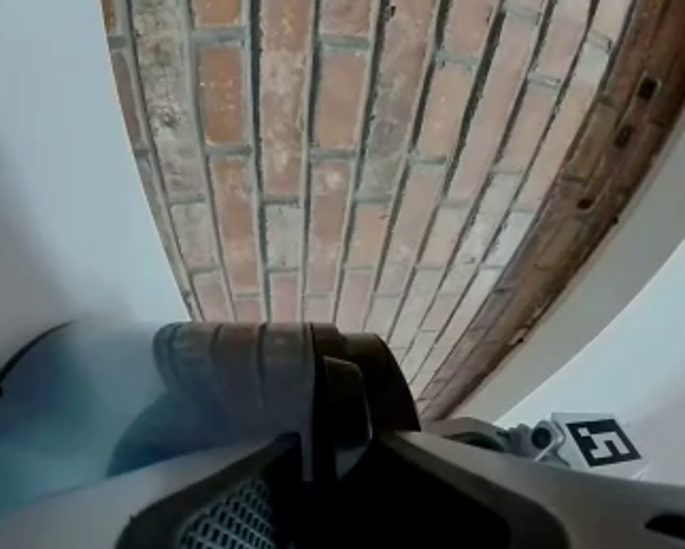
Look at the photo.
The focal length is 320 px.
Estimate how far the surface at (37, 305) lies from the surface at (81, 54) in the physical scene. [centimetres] 19.5
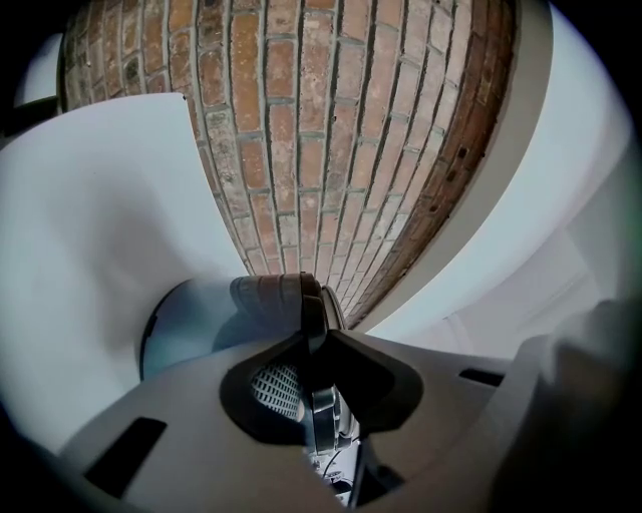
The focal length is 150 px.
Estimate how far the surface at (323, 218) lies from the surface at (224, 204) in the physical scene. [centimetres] 25.3
